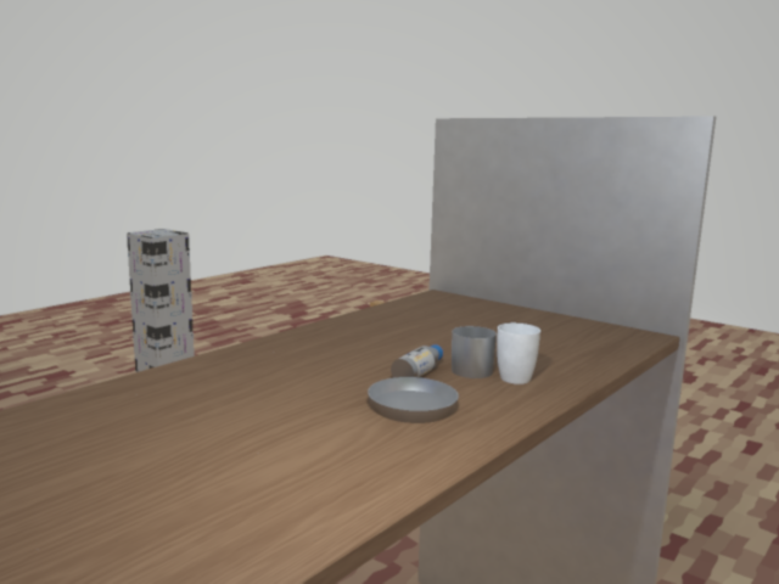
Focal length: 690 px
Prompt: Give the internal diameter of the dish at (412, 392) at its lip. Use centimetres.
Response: 14.0

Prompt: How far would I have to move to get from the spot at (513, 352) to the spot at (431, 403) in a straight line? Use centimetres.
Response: 18.4

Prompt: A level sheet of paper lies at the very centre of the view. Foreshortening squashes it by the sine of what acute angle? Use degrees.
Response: 13

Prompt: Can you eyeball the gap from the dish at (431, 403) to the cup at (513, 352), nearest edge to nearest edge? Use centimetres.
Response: 13.3

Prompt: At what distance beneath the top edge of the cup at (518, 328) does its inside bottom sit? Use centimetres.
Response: 8.8

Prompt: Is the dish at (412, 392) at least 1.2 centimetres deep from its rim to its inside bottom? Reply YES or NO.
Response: YES

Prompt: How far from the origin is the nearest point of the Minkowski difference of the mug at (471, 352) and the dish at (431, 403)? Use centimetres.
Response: 10.1

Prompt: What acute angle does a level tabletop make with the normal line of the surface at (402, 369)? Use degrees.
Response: 0

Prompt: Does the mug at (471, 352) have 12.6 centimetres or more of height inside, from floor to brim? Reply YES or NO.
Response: NO

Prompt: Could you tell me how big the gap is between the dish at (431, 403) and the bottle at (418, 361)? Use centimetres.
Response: 1.6

